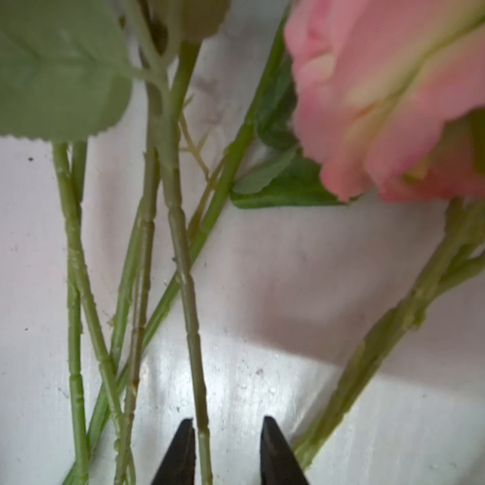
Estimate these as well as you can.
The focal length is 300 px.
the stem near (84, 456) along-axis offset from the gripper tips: 3 cm.
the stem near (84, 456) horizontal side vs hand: Left.
